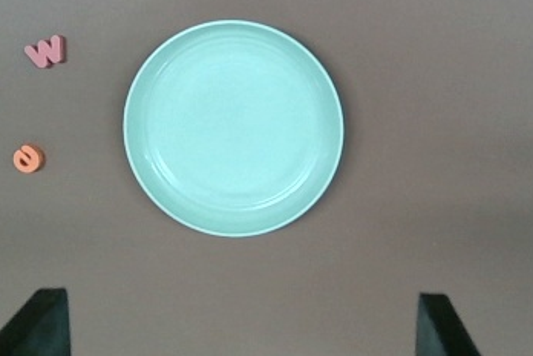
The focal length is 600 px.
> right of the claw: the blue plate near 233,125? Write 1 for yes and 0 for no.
0
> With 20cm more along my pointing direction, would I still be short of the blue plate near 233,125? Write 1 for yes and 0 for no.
1
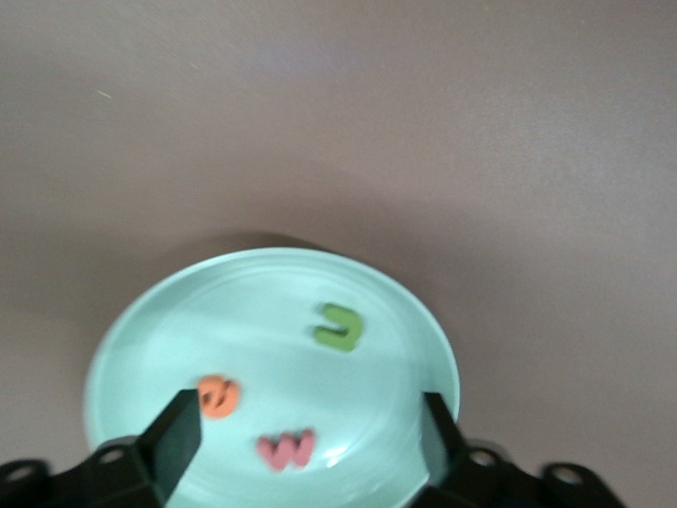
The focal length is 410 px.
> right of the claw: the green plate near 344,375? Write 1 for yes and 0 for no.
1
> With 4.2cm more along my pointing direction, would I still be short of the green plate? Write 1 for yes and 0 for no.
1
